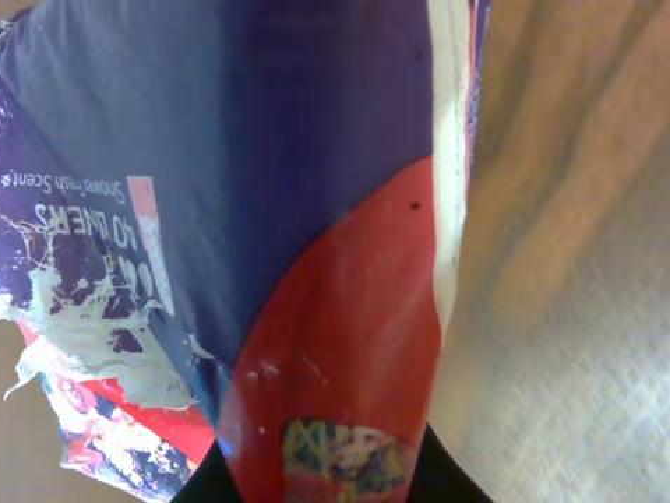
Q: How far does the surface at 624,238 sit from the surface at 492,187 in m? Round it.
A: Approximately 0.04 metres
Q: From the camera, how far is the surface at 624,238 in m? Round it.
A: Approximately 0.14 metres
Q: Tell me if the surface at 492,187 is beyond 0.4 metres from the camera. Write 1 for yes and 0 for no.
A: 0
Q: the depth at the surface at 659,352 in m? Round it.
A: Approximately 0.14 metres
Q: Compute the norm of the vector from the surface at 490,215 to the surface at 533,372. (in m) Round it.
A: Approximately 0.05 metres
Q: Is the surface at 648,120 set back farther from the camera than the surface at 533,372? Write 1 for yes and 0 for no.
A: 0
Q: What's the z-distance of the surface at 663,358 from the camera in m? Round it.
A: Approximately 0.14 metres
